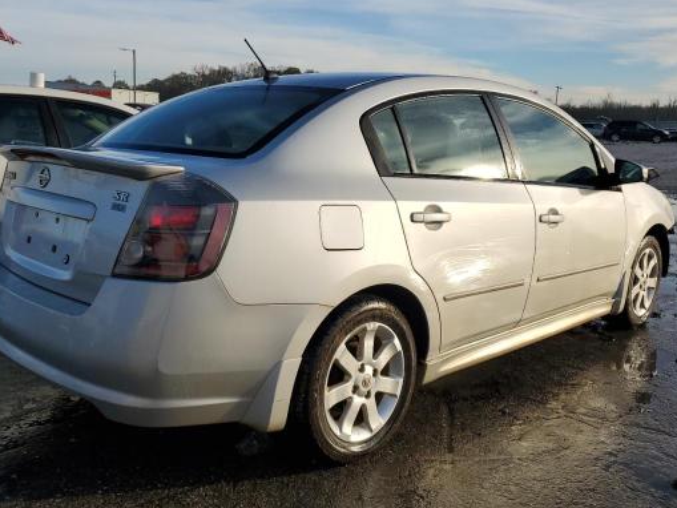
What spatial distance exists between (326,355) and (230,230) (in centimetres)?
65

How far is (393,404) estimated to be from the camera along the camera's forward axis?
3175 millimetres

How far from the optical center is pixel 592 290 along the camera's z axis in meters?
4.50

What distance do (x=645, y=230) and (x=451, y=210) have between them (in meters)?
2.38

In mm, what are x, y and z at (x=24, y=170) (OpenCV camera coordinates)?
(-1368, -362, 3126)

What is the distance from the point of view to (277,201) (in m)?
2.66

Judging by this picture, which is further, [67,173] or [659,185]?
[659,185]

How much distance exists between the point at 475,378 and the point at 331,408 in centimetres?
145

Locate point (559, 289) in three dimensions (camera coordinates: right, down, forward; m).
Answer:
(1.25, 0.20, 4.10)

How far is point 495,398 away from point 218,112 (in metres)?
2.09

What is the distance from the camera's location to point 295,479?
292cm

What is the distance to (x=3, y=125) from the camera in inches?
219

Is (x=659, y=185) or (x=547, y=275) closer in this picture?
(x=547, y=275)

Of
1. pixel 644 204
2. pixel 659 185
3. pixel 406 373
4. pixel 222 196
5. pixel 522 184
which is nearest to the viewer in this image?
pixel 222 196

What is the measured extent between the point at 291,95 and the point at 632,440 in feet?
7.51

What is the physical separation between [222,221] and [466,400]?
1939 millimetres

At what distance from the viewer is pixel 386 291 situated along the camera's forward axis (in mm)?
3057

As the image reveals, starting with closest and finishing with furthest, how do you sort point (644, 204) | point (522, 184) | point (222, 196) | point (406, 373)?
point (222, 196) < point (406, 373) < point (522, 184) < point (644, 204)

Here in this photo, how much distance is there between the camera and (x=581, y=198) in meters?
4.29

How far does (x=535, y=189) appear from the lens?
3912 mm

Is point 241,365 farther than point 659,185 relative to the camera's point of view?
No

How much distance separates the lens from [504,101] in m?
3.99

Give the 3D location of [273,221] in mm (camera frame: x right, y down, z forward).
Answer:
(-237, -119, 2622)
